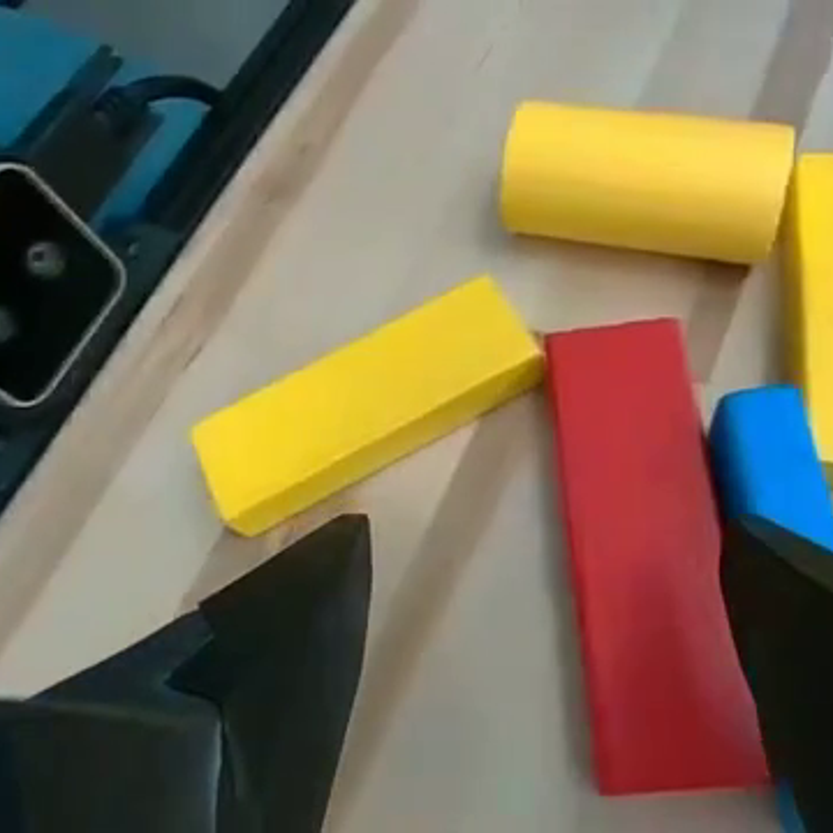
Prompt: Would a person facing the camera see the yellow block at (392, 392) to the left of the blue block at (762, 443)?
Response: no

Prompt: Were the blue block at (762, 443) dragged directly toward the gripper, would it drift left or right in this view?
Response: left

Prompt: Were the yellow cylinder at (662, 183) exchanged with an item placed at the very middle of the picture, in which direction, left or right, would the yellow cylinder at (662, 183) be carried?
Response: left

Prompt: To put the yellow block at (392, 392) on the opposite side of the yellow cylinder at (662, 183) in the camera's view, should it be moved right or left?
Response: right

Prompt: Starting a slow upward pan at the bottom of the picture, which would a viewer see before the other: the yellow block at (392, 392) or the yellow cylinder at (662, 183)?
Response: the yellow block

